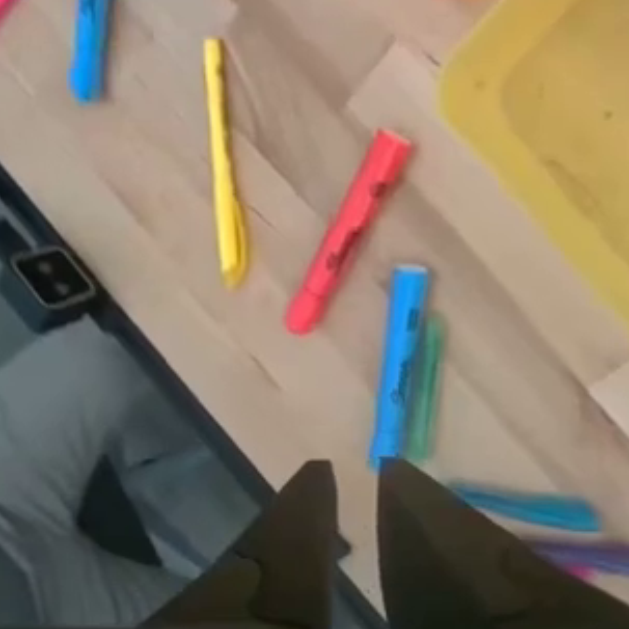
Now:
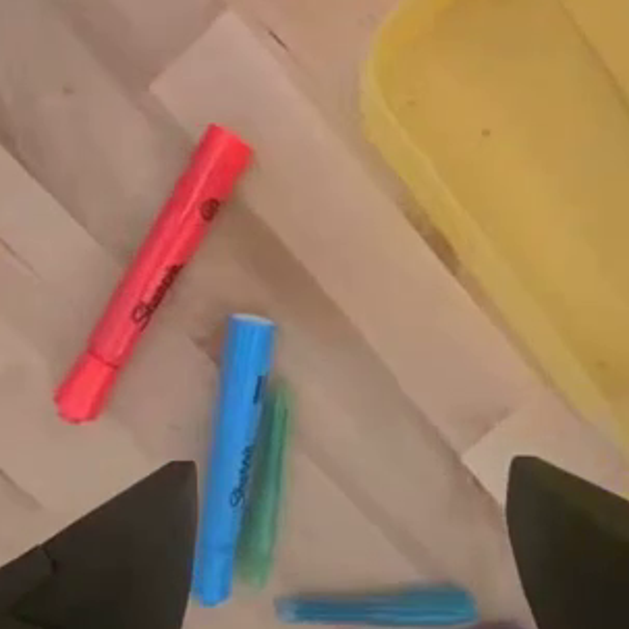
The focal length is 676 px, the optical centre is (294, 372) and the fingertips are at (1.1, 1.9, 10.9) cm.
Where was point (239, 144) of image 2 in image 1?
[399, 141]
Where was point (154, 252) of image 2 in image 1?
[342, 220]
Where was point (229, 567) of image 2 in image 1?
[395, 448]
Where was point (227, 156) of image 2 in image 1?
[387, 151]
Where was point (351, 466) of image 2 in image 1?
[493, 387]
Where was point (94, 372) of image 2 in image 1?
[307, 301]
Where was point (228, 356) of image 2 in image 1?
[392, 295]
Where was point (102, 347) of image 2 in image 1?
[311, 284]
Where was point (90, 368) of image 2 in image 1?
[304, 298]
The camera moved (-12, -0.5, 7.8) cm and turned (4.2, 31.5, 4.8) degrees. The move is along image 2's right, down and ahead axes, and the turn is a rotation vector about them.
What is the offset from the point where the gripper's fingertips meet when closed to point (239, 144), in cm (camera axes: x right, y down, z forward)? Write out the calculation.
In image 1: (399, 141)
Lens distortion: small
Without the rotation = (399, 141) rotated by (-4.2, -31.5, -4.8) degrees = (-6, 189)
Disparity in x = -6 - 239 = -245 px
Pixels from centre = -6 - 294 = -300 px
Depth = (focal length × move right - pixels from centre × move ahead) / disparity = (676 × (-12) - (-300) × 7.8) / (-245) = (-8112 - (-2340)) / (-245) = -5772 / (-245) = 23.6 cm
Right of the camera = (x - centre x) × depth / focal length = (239 - 294) × 23.6 / 676 = -1.9 cm
Down from the camera = (y - centre y) × depth / focal length = (144 - 372) × 23.6 / 676 = -8.0 cm
Offset = (right, down, depth) - fingertips = (-1.9, -8.0, 23.6) - (1.1, 1.9, 10.9) = (-3.0, -9.9, 12.7) cm
Between the fingers? no
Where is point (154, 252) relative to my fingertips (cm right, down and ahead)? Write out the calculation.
In image 1: (342, 220)
Lens distortion: small
Without the rotation = (342, 220) rotated by (-4.2, -31.5, -4.8) degrees = (-68, 270)
Disparity in x = -68 - 154 = -222 px
Pixels from centre = -68 - 294 = -362 px
Depth = (focal length × move right - pixels from centre × move ahead) / disparity = (676 × (-12) - (-362) × 7.8) / (-222) = (-8112 - (-2823.6)) / (-222) = -5288.4 / (-222) = 23.8 cm
Right of the camera = (x - centre x) × depth / focal length = (154 - 294) × 23.8 / 676 = -4.9 cm
Down from the camera = (y - centre y) × depth / focal length = (252 - 372) × 23.8 / 676 = -4.2 cm
Offset = (right, down, depth) - fingertips = (-4.9, -4.2, 23.8) - (1.1, 1.9, 10.9) = (-6.0, -6.1, 12.9) cm
Between the fingers? no
